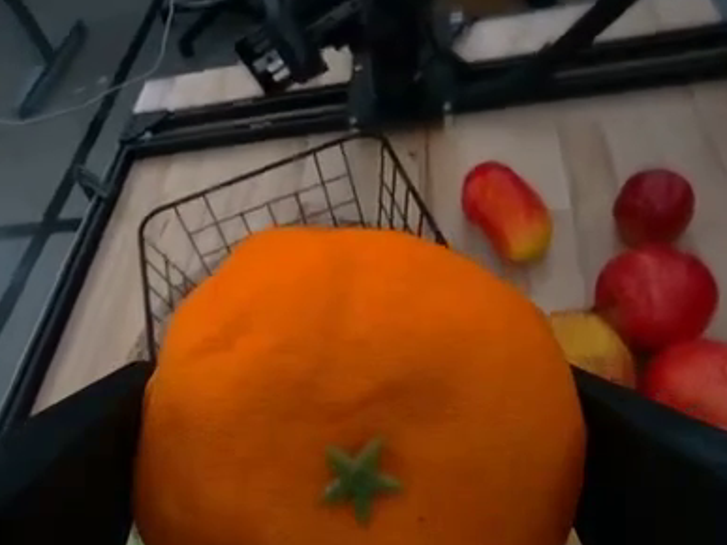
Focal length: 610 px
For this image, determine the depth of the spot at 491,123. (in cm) Approx. 70.5 centimetres.
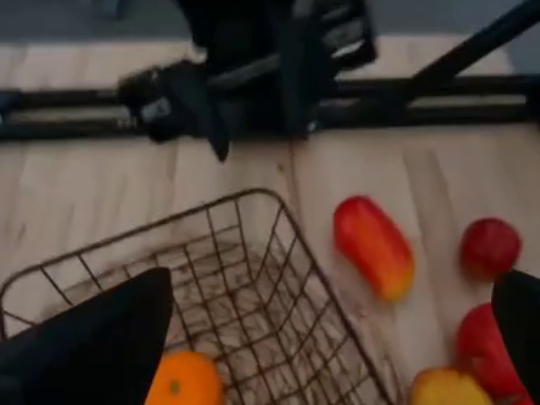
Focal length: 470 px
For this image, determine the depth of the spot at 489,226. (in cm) Approx. 45.4 centimetres.
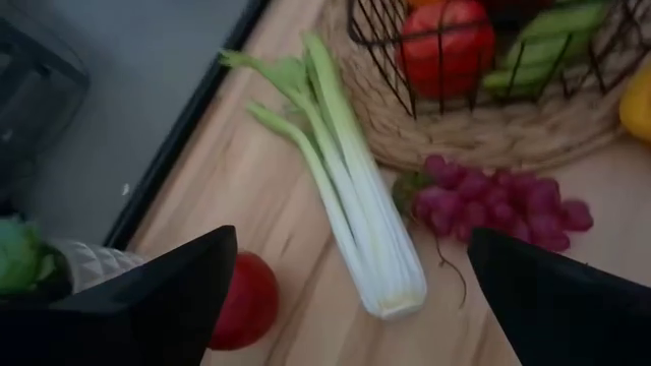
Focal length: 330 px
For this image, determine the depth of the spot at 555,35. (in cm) Approx. 26.1 centimetres.
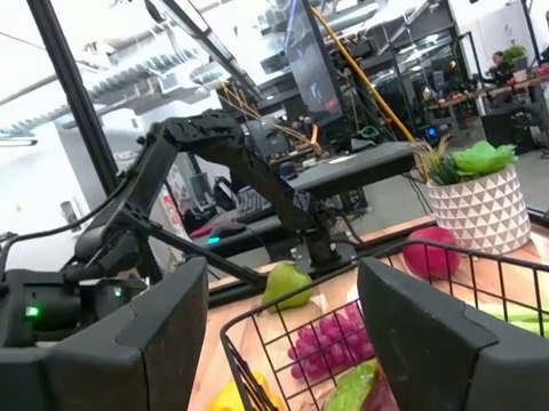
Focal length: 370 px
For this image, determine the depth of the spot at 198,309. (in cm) Approx. 8.9 centimetres.
